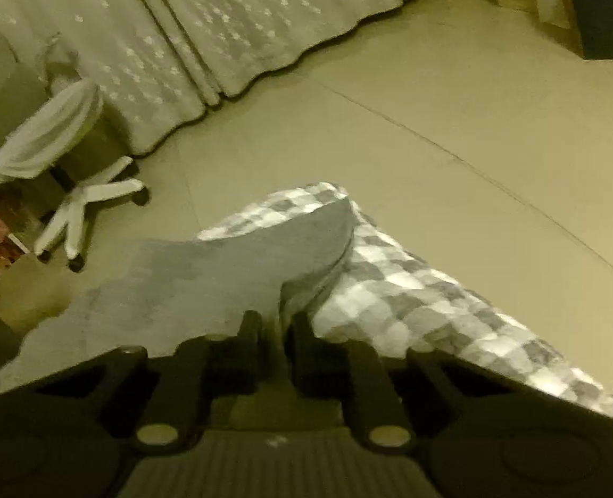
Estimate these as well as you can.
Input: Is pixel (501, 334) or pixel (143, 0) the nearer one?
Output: pixel (501, 334)
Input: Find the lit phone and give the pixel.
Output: no lit phone in this image
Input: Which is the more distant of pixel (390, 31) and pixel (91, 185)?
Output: pixel (390, 31)
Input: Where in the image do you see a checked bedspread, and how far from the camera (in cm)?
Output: (458, 314), 17.1 centimetres
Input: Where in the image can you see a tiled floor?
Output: (458, 128)
